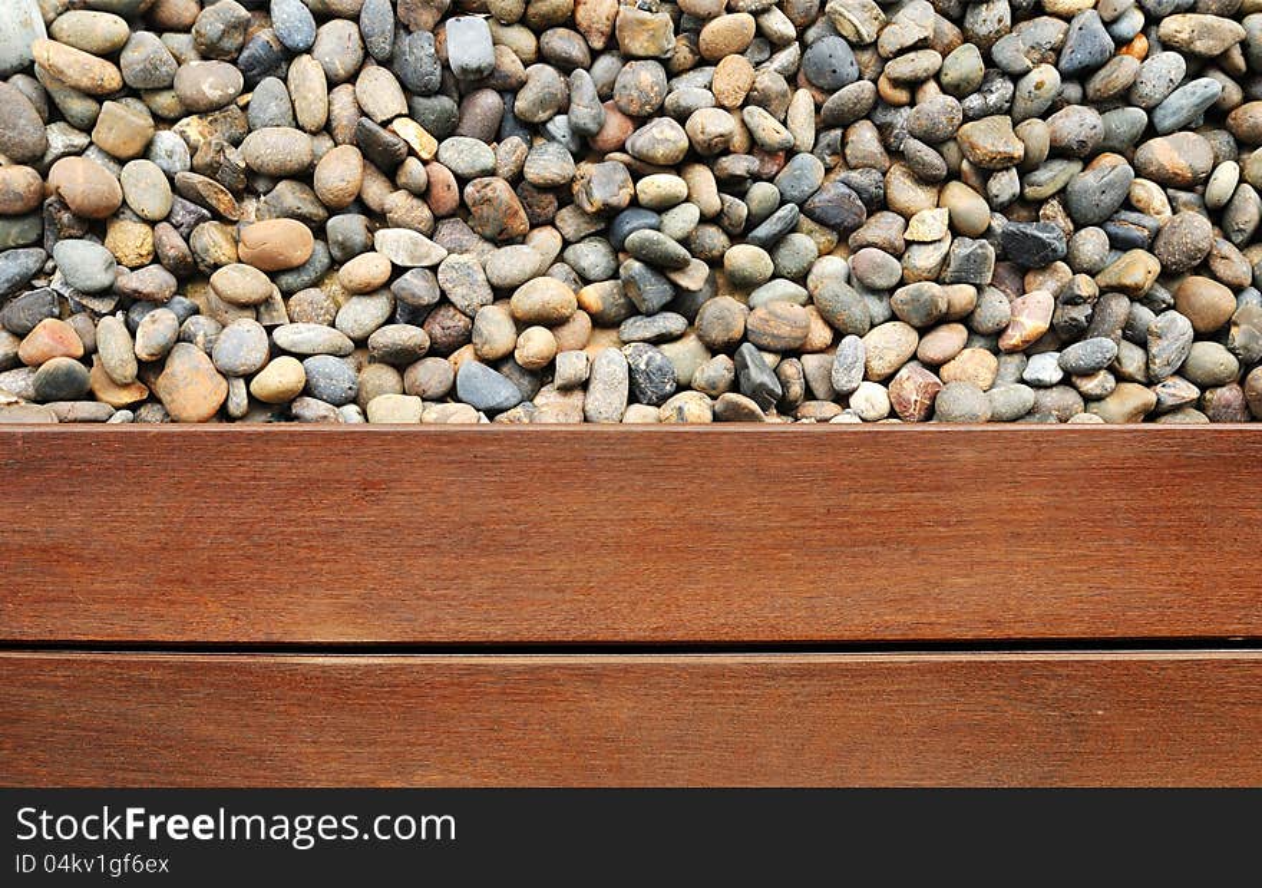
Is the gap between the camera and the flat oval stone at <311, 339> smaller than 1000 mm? yes
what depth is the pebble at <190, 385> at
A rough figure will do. Roughly 66 cm.
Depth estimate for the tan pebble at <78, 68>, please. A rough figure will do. Around 66 cm.
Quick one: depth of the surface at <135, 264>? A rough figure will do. Depth: 67 cm.
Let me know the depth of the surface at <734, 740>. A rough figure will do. It's 66 cm away.
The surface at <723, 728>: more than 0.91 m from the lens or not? no
